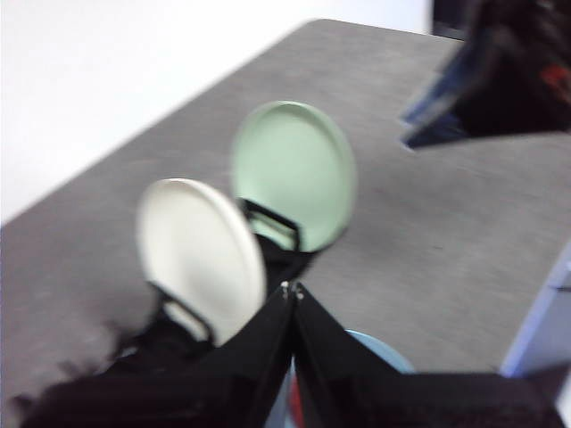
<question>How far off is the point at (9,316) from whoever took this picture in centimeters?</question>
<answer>58.8</answer>
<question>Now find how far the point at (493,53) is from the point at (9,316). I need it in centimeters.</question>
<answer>67.9</answer>
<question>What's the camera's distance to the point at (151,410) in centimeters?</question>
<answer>5.2</answer>
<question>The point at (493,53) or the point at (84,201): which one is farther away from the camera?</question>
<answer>point at (84,201)</answer>
